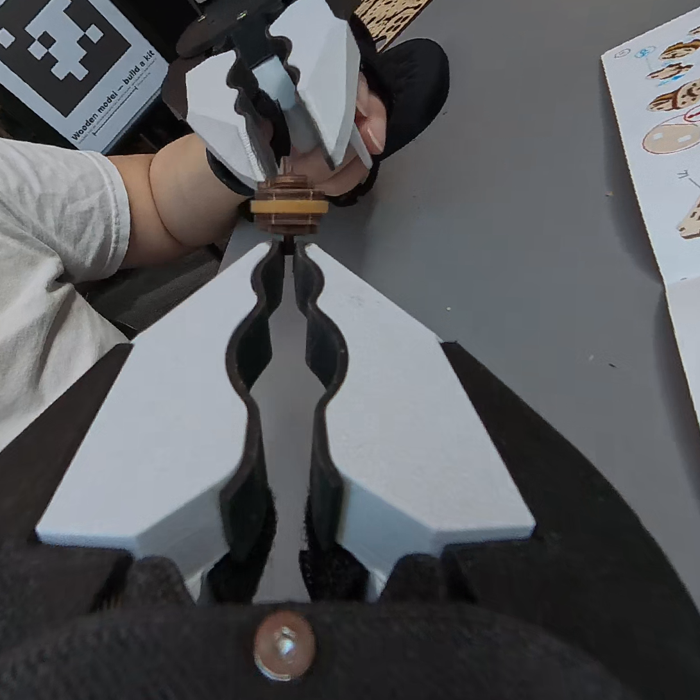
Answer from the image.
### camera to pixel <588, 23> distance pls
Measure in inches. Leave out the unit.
11.0

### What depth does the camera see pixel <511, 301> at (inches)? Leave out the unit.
8.3

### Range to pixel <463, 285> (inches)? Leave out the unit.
9.1

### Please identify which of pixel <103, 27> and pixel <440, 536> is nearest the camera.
pixel <440, 536>

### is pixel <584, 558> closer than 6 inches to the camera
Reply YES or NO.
YES.

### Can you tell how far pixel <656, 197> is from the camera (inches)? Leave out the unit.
7.3

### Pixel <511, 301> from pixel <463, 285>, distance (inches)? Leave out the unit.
1.0

